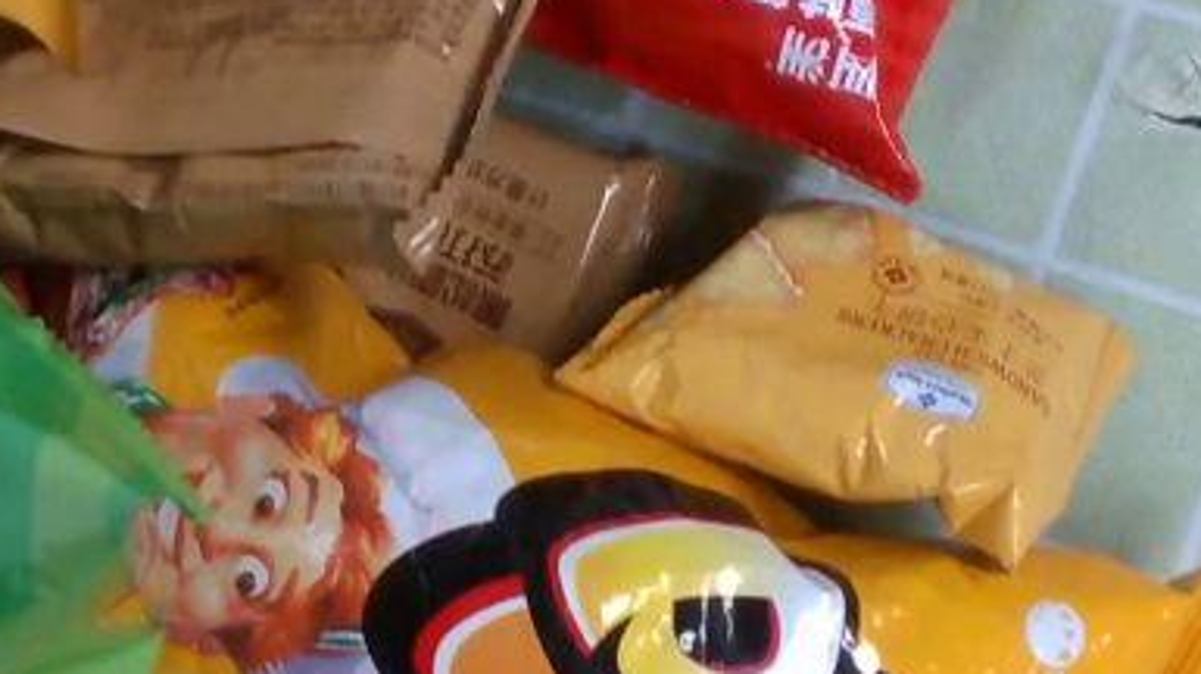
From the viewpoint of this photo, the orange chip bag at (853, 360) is 29.6 cm away.
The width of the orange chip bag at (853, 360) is 6.9 cm.
